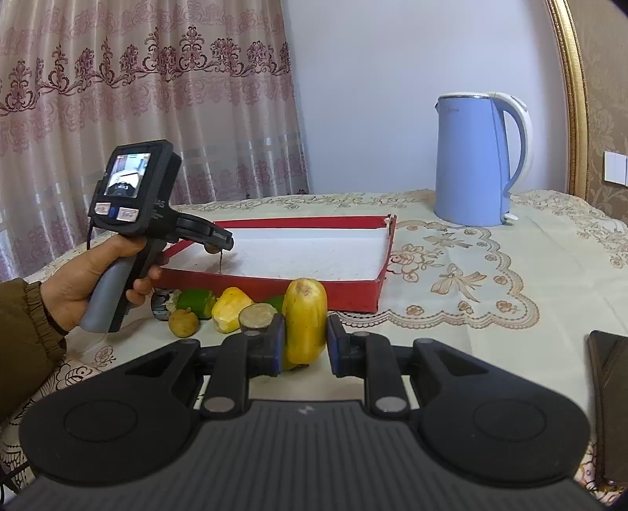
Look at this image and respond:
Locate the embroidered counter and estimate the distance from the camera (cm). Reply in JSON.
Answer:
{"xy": [490, 282], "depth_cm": 28.4}

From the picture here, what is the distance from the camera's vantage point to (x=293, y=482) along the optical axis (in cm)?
3.6

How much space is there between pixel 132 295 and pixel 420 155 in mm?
1173

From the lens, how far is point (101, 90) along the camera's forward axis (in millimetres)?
760

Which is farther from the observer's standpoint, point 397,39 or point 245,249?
point 397,39

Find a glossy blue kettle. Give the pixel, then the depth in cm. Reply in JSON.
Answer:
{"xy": [477, 157], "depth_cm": 41.3}

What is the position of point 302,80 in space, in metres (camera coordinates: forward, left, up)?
(1.316, 0.015, 0.852)

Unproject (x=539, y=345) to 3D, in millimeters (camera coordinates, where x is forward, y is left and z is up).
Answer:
(182, -202, -84)

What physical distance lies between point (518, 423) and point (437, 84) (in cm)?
121.6

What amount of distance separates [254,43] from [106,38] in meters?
0.718

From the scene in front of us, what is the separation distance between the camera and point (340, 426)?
5.0cm

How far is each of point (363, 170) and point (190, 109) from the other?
822mm

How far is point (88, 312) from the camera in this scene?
209 mm

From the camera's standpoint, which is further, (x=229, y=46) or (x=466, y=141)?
(x=229, y=46)

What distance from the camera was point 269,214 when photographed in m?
0.642

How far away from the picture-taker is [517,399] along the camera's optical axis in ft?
0.156

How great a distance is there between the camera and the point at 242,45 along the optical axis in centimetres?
116.5

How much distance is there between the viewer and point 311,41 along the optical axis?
1.183 m

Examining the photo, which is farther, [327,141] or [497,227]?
[327,141]
